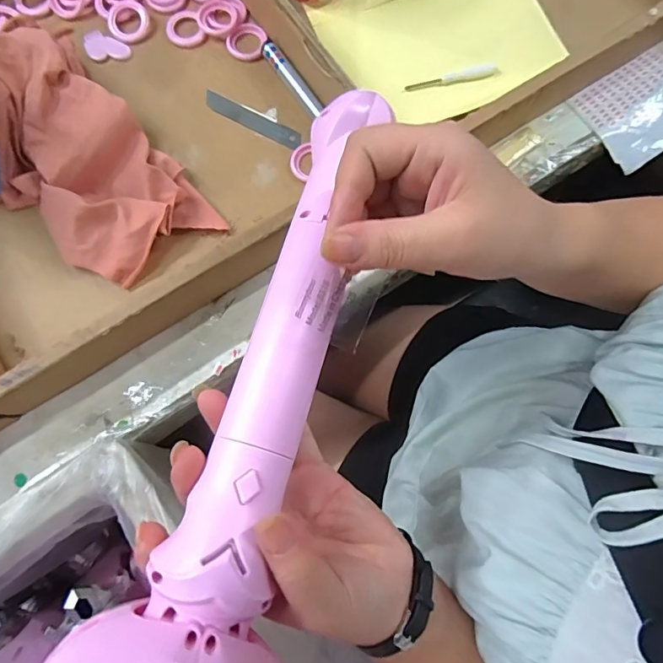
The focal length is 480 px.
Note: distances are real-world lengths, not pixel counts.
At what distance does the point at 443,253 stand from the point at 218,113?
31.3 cm

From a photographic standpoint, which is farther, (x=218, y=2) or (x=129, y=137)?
(x=218, y=2)

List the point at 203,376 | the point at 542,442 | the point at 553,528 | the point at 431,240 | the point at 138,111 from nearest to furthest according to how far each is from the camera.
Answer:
the point at 431,240 → the point at 553,528 → the point at 542,442 → the point at 203,376 → the point at 138,111

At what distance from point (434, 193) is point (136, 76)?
1.171 ft

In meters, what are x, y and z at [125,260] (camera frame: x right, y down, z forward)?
(-0.162, -0.056, 0.376)

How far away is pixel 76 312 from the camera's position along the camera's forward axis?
0.381 metres

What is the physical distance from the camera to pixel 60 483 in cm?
32.0

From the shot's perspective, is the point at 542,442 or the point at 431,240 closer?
the point at 431,240

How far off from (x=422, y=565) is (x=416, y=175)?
200mm

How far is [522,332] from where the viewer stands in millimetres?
447

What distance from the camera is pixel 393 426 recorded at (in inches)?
21.67

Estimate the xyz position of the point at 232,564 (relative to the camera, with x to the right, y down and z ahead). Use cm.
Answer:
(-3.7, 8.7, 17.9)

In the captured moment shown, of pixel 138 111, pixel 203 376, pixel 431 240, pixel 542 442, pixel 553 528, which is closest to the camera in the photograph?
pixel 431 240

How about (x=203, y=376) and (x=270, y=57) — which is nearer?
(x=203, y=376)

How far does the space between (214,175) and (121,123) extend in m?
0.081

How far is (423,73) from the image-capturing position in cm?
43.1

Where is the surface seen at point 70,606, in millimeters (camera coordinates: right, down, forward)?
(-206, 217, 378)

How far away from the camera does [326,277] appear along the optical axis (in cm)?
20.9

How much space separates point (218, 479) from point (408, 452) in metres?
0.242

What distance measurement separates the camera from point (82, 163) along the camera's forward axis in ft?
1.215

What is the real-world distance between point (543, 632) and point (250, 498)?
0.147m

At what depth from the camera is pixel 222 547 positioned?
181 mm

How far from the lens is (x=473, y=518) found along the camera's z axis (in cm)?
26.9
